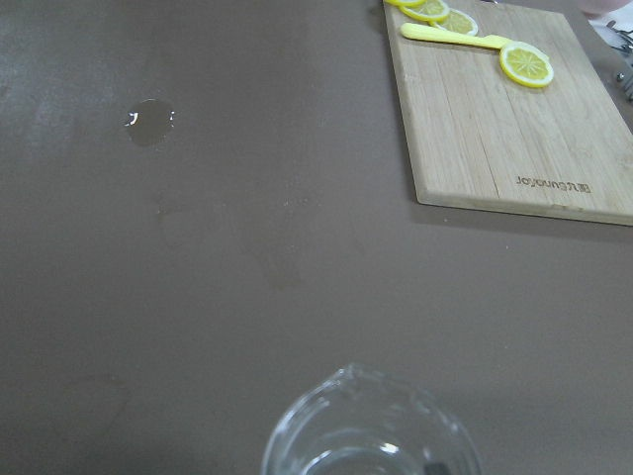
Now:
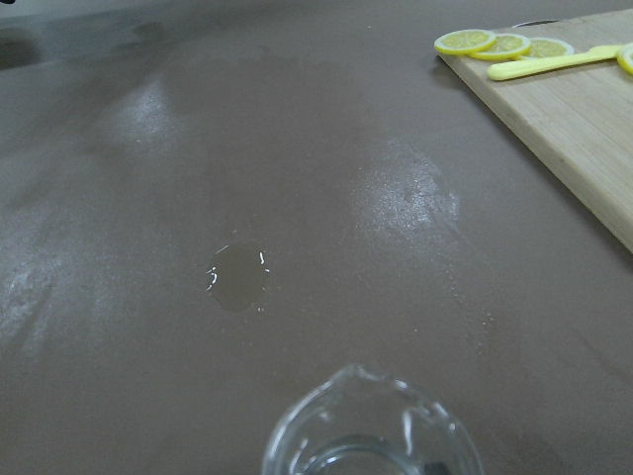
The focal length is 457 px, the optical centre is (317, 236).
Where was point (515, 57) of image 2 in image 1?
[431, 22]
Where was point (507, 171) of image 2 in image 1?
[374, 110]
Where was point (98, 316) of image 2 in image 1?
[39, 120]
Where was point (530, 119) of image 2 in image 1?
[408, 76]
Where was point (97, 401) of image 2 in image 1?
[28, 174]
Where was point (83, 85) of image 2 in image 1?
out of view
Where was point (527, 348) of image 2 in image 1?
[316, 221]
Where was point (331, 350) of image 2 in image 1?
[195, 188]
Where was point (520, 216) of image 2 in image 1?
[363, 143]
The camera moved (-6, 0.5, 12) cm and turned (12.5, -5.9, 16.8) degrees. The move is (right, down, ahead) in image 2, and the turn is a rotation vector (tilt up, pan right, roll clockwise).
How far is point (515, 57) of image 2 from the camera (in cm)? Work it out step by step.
Match in image 1: (431, 22)
Lens distortion: small
Corrected for the turn = (431, 22) rotated by (-12.5, 5.9, -16.8) degrees = (421, 101)
Parallax in x = 421 - 515 = -94 px
Pixels from centre = 421 - 317 = 104 px
Depth = (focal length * move right - pixels from centre * move ahead) / parallax = (457 * (-6) - 104 * 12) / (-94) = (-2742 - 1248) / (-94) = -3990 / (-94) = 42.4 cm
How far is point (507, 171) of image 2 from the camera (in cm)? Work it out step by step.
Match in image 1: (374, 110)
Lens distortion: small
Corrected for the turn = (374, 110) rotated by (-12.5, 5.9, -16.8) degrees = (395, 193)
Parallax in x = 395 - 507 = -112 px
Pixels from centre = 395 - 317 = 78 px
Depth = (focal length * move right - pixels from centre * move ahead) / parallax = (457 * (-6) - 78 * 12) / (-112) = (-2742 - 936) / (-112) = -3678 / (-112) = 32.8 cm
